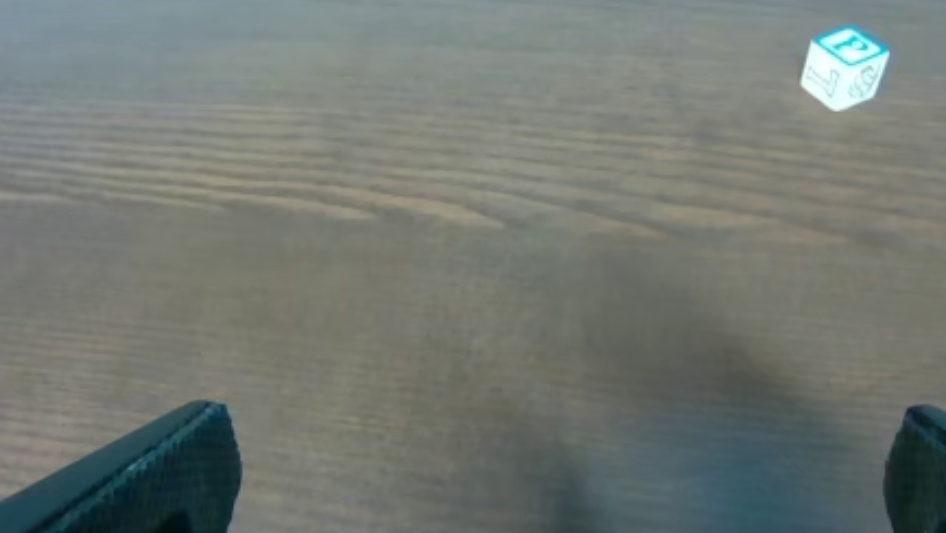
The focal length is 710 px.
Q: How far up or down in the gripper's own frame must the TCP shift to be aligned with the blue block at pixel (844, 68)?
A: down by 1.3 inches
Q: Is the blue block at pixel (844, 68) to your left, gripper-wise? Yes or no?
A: no
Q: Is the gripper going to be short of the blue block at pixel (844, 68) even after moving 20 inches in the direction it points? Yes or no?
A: no
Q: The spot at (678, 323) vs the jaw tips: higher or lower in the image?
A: higher
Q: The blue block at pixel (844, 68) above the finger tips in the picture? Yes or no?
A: yes
